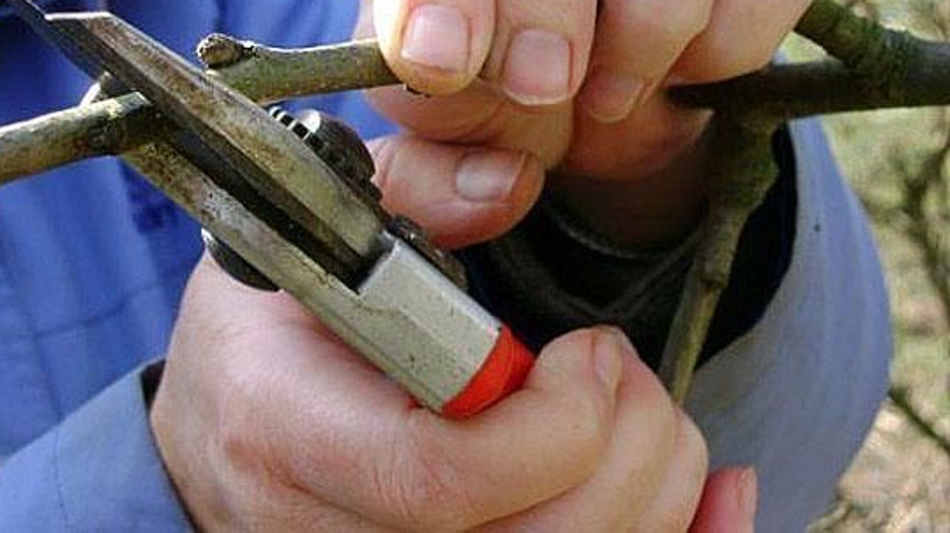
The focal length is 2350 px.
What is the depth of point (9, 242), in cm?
61.6
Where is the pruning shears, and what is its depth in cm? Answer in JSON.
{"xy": [299, 216], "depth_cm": 40.1}
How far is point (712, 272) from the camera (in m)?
0.496
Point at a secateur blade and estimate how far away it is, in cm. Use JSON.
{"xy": [218, 133], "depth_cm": 38.8}
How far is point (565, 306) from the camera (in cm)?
54.4
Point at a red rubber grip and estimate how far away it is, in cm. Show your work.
Pixel: (493, 376)
Edge pixels: (454, 417), (523, 345)
Size in pixels = √((523 - 454)² + (417 - 345)²) = 100 px
Real size ≈ 1.8 cm
Distance from the camera = focal length · real size / size in pixels = 2350 · 1.8 / 100 = 42.3 cm
